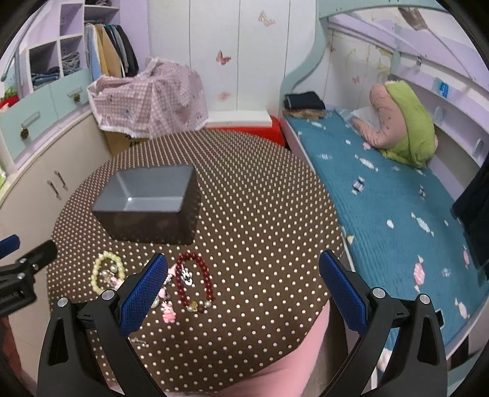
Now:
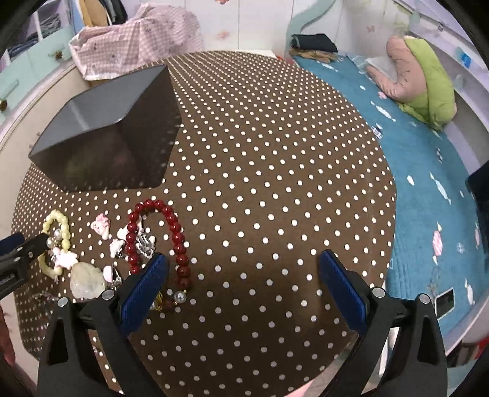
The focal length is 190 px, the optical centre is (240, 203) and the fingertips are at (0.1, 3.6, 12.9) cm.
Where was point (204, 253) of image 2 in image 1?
[221, 282]
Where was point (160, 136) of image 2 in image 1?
[190, 211]
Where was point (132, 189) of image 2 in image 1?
[173, 245]
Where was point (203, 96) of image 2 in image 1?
[213, 180]
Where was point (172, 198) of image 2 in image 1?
[200, 251]
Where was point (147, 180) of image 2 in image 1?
[183, 239]
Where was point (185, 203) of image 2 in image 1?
[208, 255]
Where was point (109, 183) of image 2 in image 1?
[155, 238]
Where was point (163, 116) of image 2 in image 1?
[190, 197]
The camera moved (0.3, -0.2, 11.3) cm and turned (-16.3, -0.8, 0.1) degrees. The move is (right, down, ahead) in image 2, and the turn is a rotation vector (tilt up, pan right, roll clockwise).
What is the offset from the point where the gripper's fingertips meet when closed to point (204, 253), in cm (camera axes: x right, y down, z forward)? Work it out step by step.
In image 1: (221, 282)
Lens distortion: too large to triangulate
Depth by eye ≈ 11.9 cm
Right of the camera ≈ -2.4 cm
Down from the camera ≈ 3.3 cm
Offset = (right, down, depth) - fingertips = (-2.4, 3.3, 11.9) - (0.1, 3.6, 12.9) = (-2.5, -0.3, -1.0) cm
Is that point where the fingertips would close? maybe
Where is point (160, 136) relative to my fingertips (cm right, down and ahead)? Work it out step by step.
In image 1: (190, 211)
Lens distortion: too large to triangulate
Depth by eye ≈ 13.9 cm
Right of the camera ≈ -6.6 cm
Down from the camera ≈ -5.5 cm
Offset = (right, down, depth) - fingertips = (-6.6, -5.5, 13.9) - (0.1, 3.6, 12.9) = (-6.7, -9.1, 1.0) cm
Is that point where the fingertips would close? no
